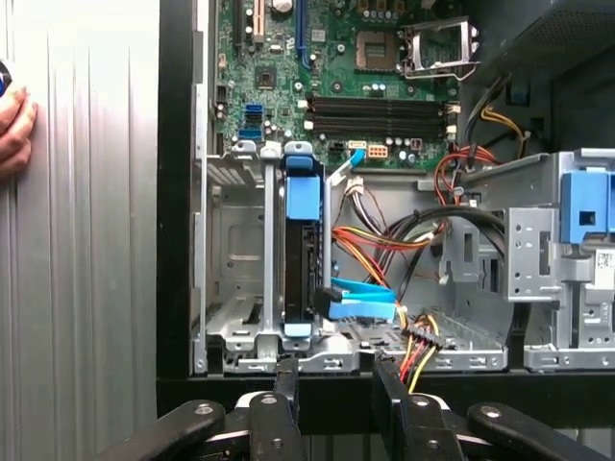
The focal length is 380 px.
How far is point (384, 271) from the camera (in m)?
0.338
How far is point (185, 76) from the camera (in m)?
0.217
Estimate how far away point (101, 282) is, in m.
0.387
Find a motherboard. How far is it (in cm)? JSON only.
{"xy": [344, 76], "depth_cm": 38.1}
